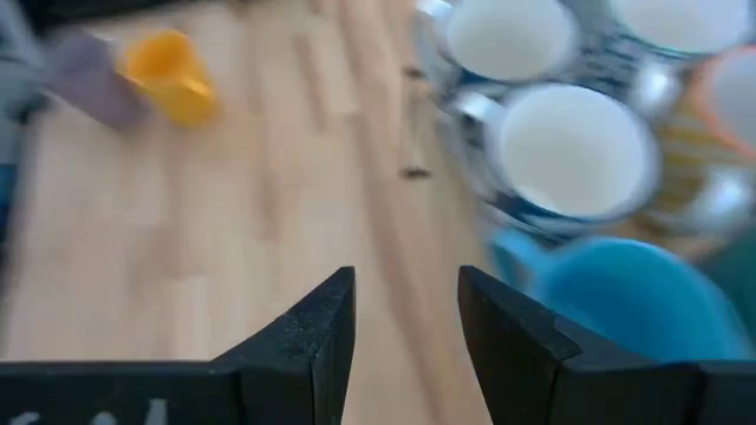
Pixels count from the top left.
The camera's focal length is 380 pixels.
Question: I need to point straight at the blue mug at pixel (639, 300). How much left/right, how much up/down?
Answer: right by 5 in; down by 2 in

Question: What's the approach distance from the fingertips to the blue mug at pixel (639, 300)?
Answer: 3 in

